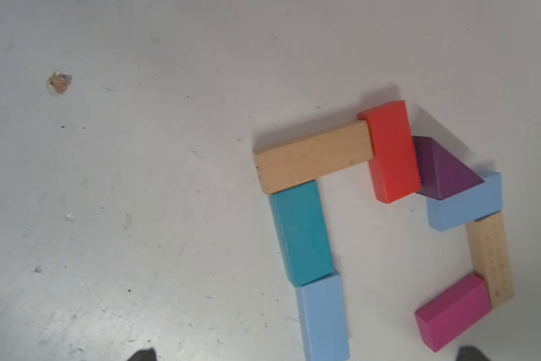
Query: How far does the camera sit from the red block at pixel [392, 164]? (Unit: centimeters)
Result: 24.1 cm
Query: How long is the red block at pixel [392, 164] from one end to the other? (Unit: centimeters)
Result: 6.2 cm
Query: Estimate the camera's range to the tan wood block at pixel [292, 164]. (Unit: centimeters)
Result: 21.8 cm
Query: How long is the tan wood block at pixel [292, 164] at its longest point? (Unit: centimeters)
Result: 7.9 cm
